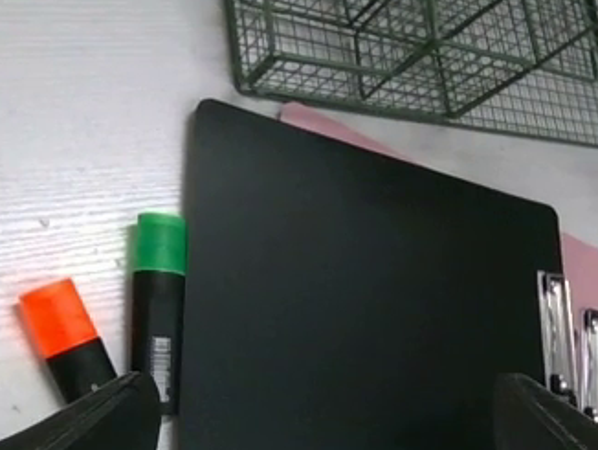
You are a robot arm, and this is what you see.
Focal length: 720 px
<question>Suppose the green cap at 160,234 gets packed so it sits right over the orange cap at 55,316. In the photo, does the green cap at 160,234 move right or left?</question>
<answer>left</answer>
<question>If the green cap at 160,234 tows the orange cap at 55,316 behind it, which way is the pair heading in the image, left or right?</question>
<answer>right</answer>
